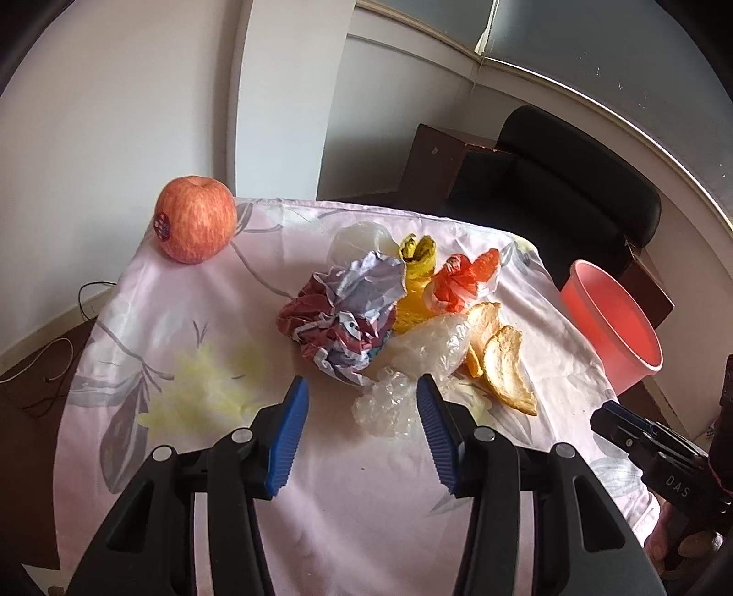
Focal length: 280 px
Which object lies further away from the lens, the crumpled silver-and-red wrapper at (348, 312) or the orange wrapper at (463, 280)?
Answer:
orange wrapper
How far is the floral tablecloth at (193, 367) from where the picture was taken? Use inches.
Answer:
6.4
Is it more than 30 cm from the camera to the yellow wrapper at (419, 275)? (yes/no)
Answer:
No
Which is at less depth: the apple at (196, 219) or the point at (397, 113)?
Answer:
apple at (196, 219)
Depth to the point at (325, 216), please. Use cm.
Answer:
30.6
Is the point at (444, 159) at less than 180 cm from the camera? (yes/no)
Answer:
Yes
